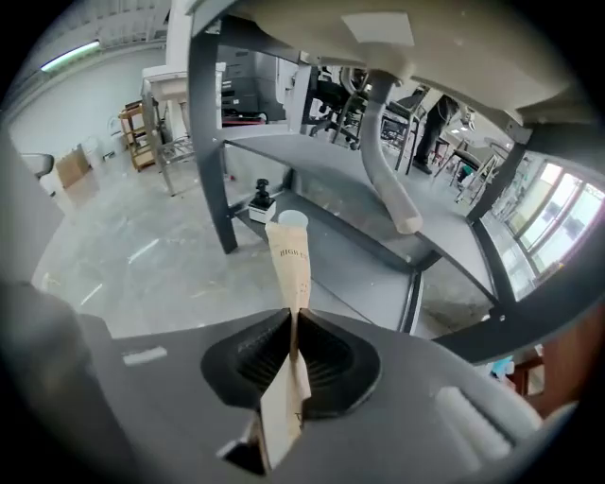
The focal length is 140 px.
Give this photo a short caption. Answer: Gripper holding a tan packet in a workshop
For this image, determine the depth of the point at pixel (262, 200). Answer: Depth: 42.2 centimeters.
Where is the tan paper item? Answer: It is held between the black fingers of the gripper.
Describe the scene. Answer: A gripper holds a tan, paper-like item with printing on it, in front of a grey metal frame with shelves. Behind it is a bright workshop or lab with a shiny grey floor, chairs, and a person's legs in dark clothing. Windows let in light on the right.
Depth of the spot at (204, 169) from the viewer? Answer: About 30.9 centimeters from the camera.
